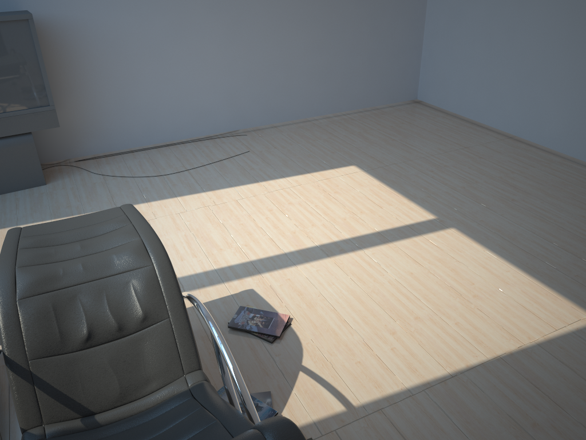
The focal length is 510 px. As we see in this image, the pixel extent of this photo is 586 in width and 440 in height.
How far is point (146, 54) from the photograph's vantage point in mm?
5017

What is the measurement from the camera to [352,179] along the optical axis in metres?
4.65

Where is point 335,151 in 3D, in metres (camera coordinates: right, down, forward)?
(0.44, -0.71, 5.27)

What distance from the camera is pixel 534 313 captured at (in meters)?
2.96

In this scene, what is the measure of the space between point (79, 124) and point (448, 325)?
157 inches

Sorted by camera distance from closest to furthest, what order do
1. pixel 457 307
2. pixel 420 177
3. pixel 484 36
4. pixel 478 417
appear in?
pixel 478 417 → pixel 457 307 → pixel 420 177 → pixel 484 36

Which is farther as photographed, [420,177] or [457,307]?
[420,177]

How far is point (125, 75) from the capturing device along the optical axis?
16.5 ft

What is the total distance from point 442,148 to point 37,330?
4347 mm

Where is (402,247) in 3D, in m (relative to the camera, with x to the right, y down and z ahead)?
(0.78, 0.19, 3.62)

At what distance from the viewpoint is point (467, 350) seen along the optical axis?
2.70 metres

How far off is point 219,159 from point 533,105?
325 cm

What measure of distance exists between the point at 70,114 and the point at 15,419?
132 inches

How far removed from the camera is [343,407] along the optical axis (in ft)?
7.84

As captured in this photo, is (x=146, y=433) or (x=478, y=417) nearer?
(x=146, y=433)

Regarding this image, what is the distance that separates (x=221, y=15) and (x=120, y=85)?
1246mm

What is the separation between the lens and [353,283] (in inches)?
128

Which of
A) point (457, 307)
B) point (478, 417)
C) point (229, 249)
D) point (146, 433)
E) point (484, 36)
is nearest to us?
point (146, 433)

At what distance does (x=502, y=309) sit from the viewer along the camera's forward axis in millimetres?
2998

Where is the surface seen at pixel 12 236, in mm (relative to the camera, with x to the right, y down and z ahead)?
(-1353, 79, 2447)

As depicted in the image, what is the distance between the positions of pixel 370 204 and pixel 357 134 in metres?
1.71

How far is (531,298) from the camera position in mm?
3083
